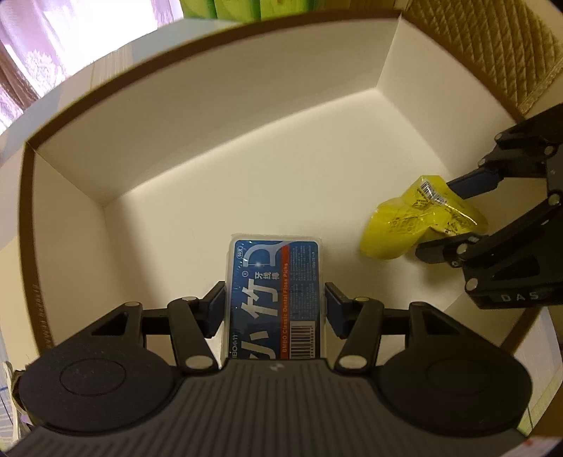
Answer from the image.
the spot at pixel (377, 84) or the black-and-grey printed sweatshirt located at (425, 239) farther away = no black-and-grey printed sweatshirt visible
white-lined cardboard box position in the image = (218, 116)
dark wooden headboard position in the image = not in view
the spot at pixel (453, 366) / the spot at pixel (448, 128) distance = 24 cm
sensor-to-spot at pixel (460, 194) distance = 17 cm
